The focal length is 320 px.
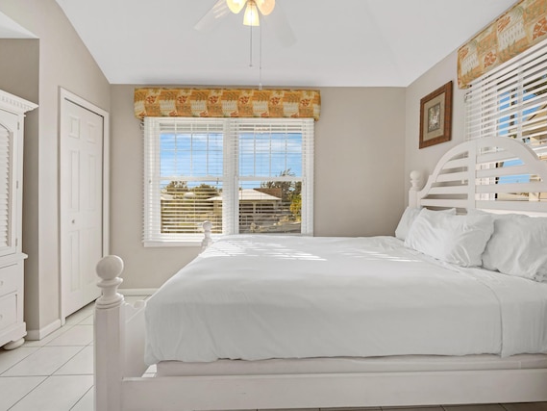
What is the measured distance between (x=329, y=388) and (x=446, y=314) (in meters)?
0.58

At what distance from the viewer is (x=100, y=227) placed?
3.40 metres

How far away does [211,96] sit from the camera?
343cm

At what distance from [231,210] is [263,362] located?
2395mm

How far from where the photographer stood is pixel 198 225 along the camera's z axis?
3606 mm

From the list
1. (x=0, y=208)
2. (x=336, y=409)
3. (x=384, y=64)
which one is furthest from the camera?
(x=384, y=64)

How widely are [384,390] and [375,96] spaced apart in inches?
120

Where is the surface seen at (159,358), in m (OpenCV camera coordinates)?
(-0.47, 0.63, 1.31)

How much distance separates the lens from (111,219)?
3.54 metres

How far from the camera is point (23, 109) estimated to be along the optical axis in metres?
2.32

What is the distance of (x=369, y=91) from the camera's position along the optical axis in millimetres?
3538

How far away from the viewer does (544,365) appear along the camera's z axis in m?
1.37

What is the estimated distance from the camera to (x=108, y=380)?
4.19 ft

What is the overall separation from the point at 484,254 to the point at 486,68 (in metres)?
1.34

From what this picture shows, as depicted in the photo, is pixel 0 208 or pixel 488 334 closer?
pixel 488 334

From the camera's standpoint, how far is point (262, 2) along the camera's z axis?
1.76 meters

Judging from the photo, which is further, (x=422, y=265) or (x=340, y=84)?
(x=340, y=84)

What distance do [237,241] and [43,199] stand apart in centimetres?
158

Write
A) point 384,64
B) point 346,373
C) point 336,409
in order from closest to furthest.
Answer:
point 346,373
point 336,409
point 384,64

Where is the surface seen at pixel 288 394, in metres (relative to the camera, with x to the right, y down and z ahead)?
(0.06, 0.78, 1.31)

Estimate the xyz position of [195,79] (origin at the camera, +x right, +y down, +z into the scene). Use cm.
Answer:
(-84, -137, 345)

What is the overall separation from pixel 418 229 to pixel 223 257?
4.60 ft

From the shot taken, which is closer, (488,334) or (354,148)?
(488,334)
